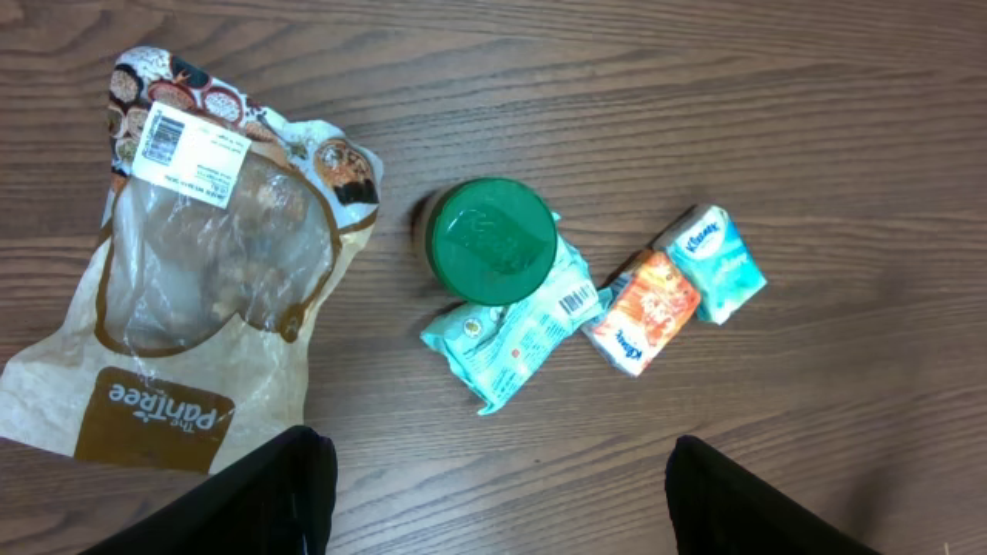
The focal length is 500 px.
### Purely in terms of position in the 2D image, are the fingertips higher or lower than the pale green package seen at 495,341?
lower

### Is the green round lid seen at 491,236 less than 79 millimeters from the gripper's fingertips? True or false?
false

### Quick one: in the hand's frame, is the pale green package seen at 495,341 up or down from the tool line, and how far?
3.9 inches down

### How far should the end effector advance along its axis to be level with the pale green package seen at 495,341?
7.4 inches

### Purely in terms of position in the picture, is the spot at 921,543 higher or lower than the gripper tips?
lower

